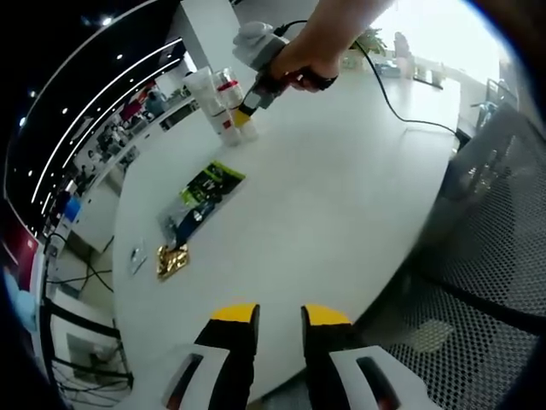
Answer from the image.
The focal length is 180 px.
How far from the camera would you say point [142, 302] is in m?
0.190m

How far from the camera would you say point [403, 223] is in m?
0.158m

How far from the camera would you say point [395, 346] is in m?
0.098m

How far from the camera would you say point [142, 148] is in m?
1.555m

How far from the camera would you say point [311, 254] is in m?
0.170m

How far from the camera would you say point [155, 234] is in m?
0.262m

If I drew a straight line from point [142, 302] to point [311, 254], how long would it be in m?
0.254m

